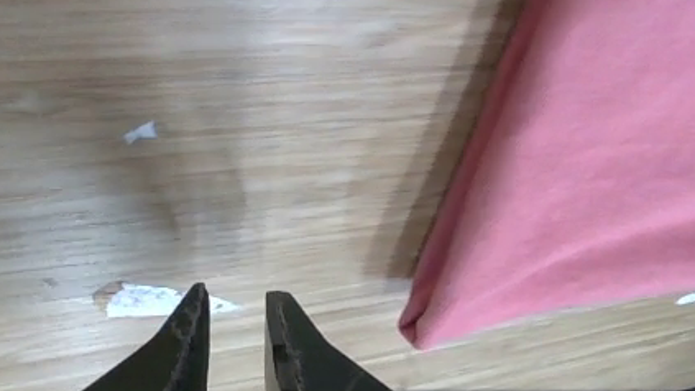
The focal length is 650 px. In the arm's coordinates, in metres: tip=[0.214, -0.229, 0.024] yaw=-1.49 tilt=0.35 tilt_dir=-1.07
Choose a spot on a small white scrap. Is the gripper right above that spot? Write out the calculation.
Small white scrap: pixel (138, 299)
Going straight down, the gripper lands at: (223, 261)
Error right in the image ≈ -0.022 m
Error up in the image ≈ -0.007 m
Image right, in the arm's axes = (cos(yaw), sin(yaw)) = (cos(-1.49), sin(-1.49)) = (0.081, -0.997)
Image up, in the arm's axes = (-sin(yaw), cos(yaw)) = (0.997, 0.081)
Move = error right × image right + error up × image up = -0.022 × (0.081, -0.997) + (-0.007) × (0.997, 0.081) = (-0.009, 0.021) m
Goal = tip + move = (0.214, -0.229) + (-0.009, 0.021) = (0.205, -0.208) m
Length of the move = √((-0.009)² + 0.021²) = 0.023 m
Lined up (within 0.02 m)? 0.023 ≥ 0.02, so no
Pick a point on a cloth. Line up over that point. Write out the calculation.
Cloth: pixel (616, 178)
Going straight down, the gripper lands at: (223, 261)
Error right in the image ≈ 0.108 m
Error up in the image ≈ 0.007 m
Image right, in the arm's axes = (cos(yaw), sin(yaw)) = (cos(-1.49), sin(-1.49)) = (0.081, -0.997)
Image up, in the arm's axes = (-sin(yaw), cos(yaw)) = (0.997, 0.081)
Move = error right × image right + error up × image up = 0.108 × (0.081, -0.997) + 0.007 × (0.997, 0.081) = (0.016, -0.107) m
Goal = tip + move = (0.214, -0.229) + (0.016, -0.107) = (0.230, -0.336) m
Length of the move = √(0.016² + (-0.107)²) = 0.108 m
Lined up before the move (within 0.02 m)? 0.108 ≥ 0.02, so no
